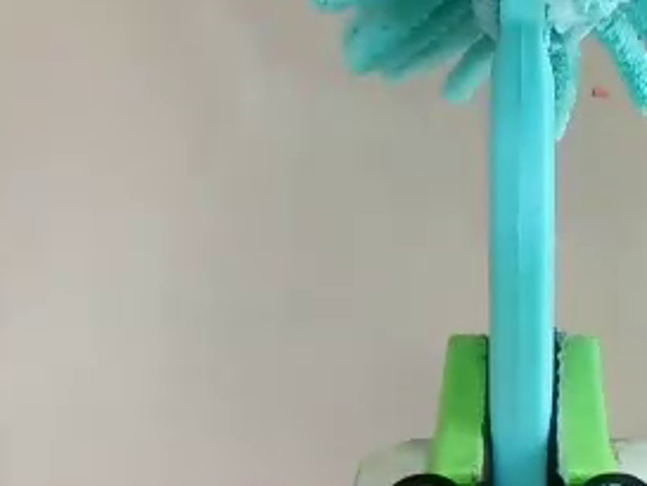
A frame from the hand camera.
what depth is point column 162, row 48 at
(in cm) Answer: Roughly 47.8 cm
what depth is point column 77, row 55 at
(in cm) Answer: Roughly 44.5 cm
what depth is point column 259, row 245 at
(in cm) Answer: Roughly 50.1 cm
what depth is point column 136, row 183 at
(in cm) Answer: Roughly 45.7 cm
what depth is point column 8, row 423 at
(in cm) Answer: Roughly 39.2 cm
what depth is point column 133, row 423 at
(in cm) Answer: Roughly 43.2 cm
